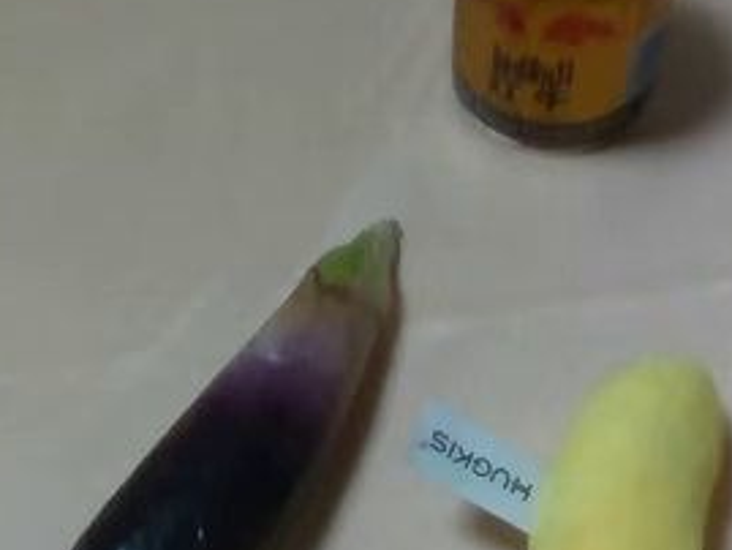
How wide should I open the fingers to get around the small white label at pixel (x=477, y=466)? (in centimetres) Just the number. 1.8
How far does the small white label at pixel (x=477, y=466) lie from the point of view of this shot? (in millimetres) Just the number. 414
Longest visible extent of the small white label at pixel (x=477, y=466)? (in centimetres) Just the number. 3.4
